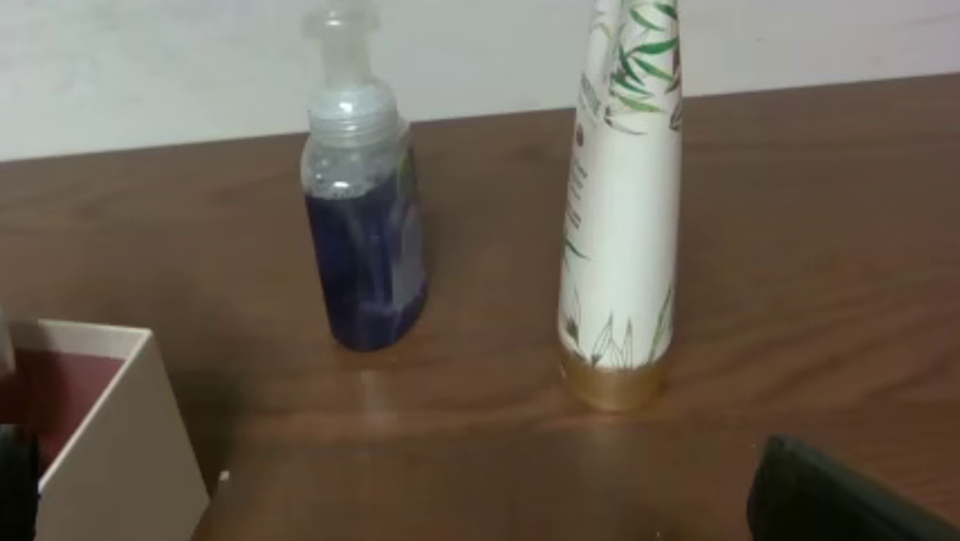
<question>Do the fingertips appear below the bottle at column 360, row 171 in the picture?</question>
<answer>Yes.</answer>
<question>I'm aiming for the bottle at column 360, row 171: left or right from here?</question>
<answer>Left, no doubt.</answer>
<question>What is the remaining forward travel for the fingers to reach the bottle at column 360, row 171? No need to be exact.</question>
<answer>That'd be 9 in.</answer>
